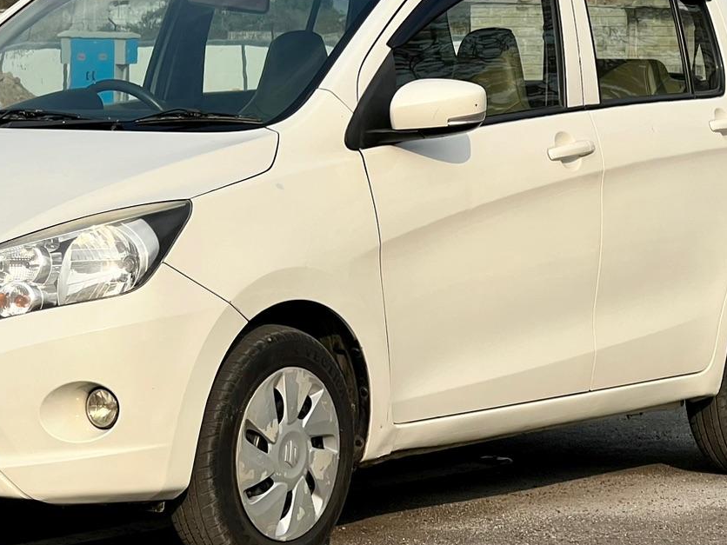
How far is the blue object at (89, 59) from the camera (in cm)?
609.4
